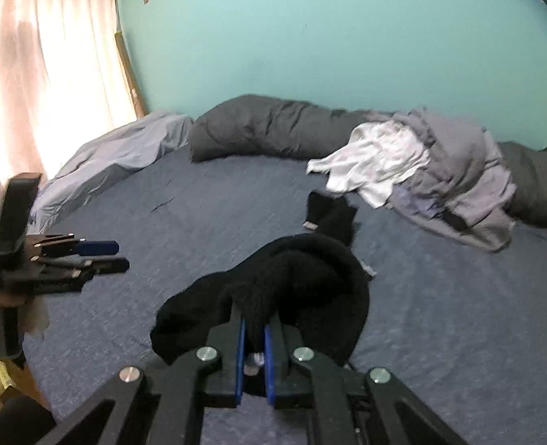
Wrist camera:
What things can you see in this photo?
A bed with a dark grey-blue cover, dark pillows or cushions, black, white and grey cloths, a pale curtain, a green-blue wall and parts of grippers.
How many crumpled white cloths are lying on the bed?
Just one
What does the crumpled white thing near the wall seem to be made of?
Soft fabric
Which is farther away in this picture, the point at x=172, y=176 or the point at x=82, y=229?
point at x=172, y=176
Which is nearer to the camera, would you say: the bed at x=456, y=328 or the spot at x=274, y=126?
bed
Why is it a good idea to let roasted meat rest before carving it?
Resting helps the meat hold on to its juices, so less runs out when you cut it.
